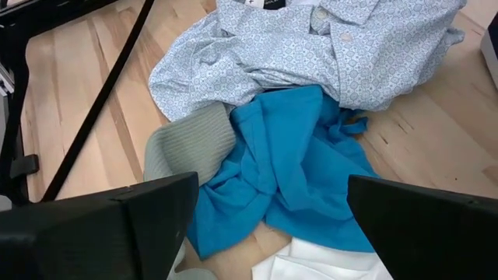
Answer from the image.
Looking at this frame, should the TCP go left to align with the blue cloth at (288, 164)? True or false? False.
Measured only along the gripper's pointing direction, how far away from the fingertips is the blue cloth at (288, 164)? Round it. About 12cm.
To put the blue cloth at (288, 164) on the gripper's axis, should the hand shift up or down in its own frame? Down.
